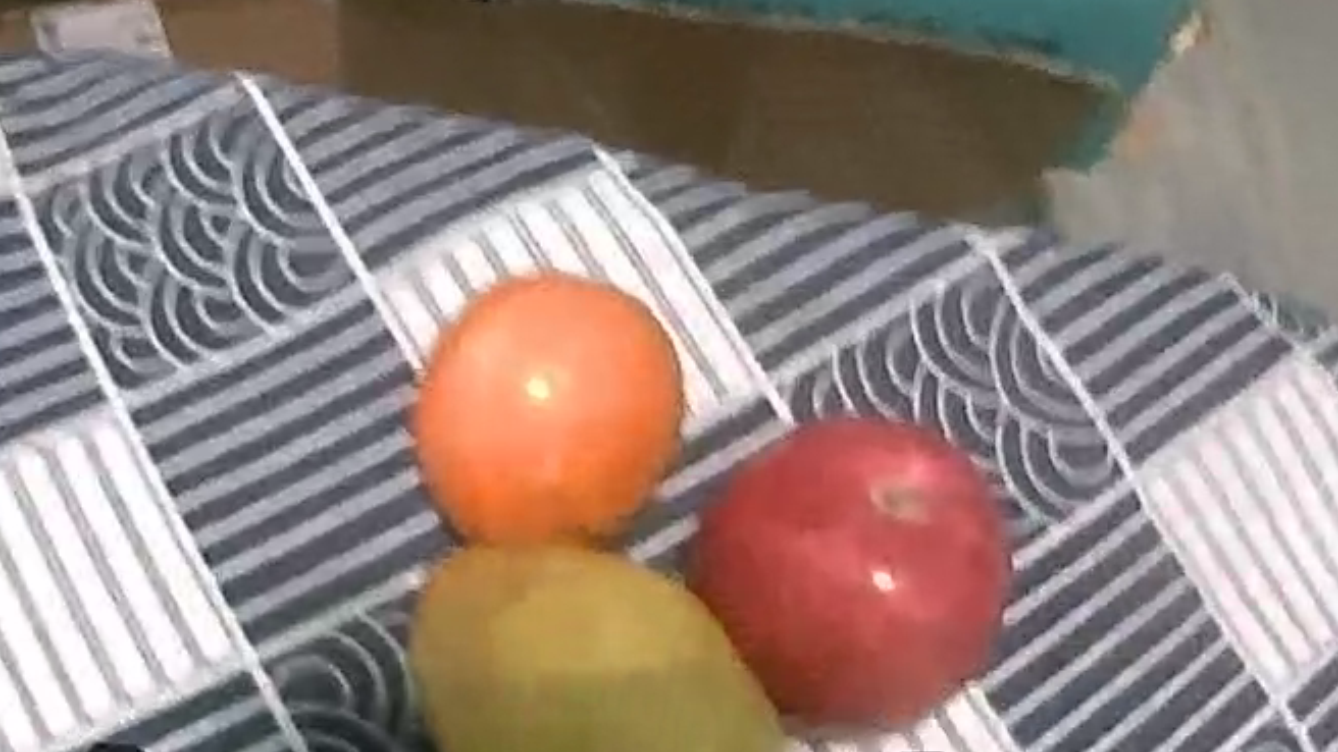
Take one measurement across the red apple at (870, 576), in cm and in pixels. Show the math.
True span ~ 6.5 cm
Edge pixels: (775, 441), (953, 695)
Apparent span = sqrt((953 - 775)**2 + (695 - 441)**2) = 310 px
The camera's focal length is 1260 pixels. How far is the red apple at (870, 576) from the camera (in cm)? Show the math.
Depth = focal length * true span / apparent span = 1260 * 6.5 / 310 = 26.4 cm
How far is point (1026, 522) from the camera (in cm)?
30.6
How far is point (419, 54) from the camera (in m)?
0.514
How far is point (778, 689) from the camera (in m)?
0.252
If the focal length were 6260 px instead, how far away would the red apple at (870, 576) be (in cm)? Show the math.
Depth = focal length * true span / apparent span = 6260 * 6.5 / 310 = 131.3 cm
